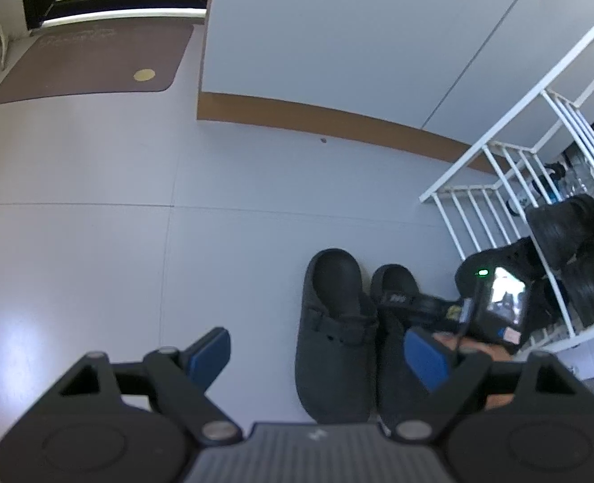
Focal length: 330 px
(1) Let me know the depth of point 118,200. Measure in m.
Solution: The depth is 0.489 meters.
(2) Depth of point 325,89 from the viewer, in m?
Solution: About 0.545 meters from the camera.
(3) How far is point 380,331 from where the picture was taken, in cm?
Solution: I'd say 45.7 centimeters.
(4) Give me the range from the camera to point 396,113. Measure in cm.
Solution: Around 60.0 centimeters.
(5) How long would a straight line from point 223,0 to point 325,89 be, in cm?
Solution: Around 24.2 centimeters.
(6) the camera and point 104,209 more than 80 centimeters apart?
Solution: no
